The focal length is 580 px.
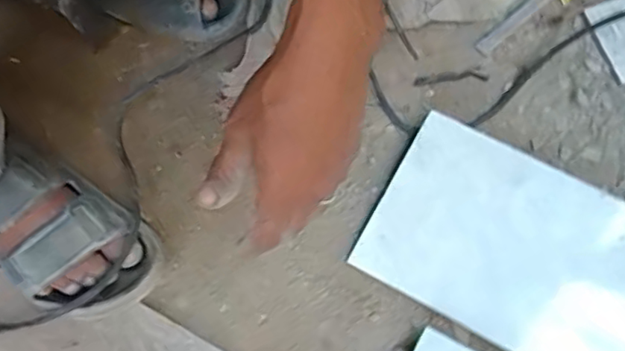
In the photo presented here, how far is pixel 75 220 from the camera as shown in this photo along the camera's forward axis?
1.587 ft

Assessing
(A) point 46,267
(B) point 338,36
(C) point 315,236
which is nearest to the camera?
(B) point 338,36

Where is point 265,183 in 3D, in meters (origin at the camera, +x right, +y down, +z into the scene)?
(-0.026, 0.005, 0.319)

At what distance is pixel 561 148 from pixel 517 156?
6.7cm

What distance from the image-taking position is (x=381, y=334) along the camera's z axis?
513 mm

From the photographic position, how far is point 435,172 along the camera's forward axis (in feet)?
1.78

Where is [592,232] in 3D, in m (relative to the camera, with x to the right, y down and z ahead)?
(0.249, 0.051, 0.513)

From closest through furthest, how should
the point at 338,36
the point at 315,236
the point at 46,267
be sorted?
the point at 338,36 → the point at 46,267 → the point at 315,236

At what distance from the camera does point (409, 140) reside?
0.57 m

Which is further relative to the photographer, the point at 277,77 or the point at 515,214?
the point at 515,214

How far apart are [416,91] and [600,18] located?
0.21m

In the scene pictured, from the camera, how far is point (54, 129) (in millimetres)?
576

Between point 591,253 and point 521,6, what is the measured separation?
278 mm

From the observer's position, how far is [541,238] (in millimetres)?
515

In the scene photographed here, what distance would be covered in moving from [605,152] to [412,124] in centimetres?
19.0

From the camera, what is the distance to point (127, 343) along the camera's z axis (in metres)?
0.50

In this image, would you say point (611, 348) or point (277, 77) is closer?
point (277, 77)

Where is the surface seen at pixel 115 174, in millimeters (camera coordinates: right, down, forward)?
(-193, 1, 578)

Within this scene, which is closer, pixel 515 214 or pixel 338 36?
pixel 338 36

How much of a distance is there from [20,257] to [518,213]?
0.43 metres

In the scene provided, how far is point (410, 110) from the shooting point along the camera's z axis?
1.946ft

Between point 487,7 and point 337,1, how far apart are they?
1.209ft

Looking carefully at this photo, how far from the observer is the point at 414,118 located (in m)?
0.59
